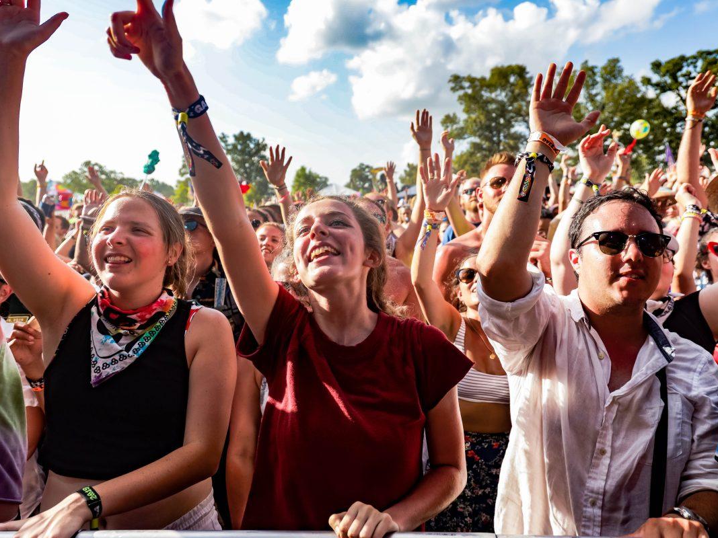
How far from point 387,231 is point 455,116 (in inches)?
1658

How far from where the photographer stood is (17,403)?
1.72 meters

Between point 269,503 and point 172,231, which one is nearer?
point 269,503

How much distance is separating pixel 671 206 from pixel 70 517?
6.15 m

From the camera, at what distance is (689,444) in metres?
1.74

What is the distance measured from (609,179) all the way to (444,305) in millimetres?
9247

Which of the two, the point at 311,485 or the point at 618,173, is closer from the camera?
the point at 311,485

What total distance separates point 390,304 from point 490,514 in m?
1.09

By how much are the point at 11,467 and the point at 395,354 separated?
1.22m

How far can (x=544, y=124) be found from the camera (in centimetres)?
175

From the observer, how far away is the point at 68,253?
6608mm

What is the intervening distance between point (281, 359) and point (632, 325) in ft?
4.18

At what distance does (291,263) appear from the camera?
2.43 metres

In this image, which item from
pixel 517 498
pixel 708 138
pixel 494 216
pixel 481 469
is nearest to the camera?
pixel 494 216

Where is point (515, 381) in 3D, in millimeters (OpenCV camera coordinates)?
(585, 423, 2056)

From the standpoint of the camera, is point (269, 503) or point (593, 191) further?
point (593, 191)

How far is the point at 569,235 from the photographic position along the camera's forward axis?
2321 millimetres

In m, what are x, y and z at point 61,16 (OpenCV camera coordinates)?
(-0.98, -0.84, 1.82)

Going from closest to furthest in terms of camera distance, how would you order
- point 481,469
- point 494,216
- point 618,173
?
point 494,216 < point 481,469 < point 618,173

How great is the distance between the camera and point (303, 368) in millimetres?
1817

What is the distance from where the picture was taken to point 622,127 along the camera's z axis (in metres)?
32.9

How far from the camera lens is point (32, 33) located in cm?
175

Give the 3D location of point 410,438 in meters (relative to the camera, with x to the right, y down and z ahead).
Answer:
(0.17, 0.54, 1.75)
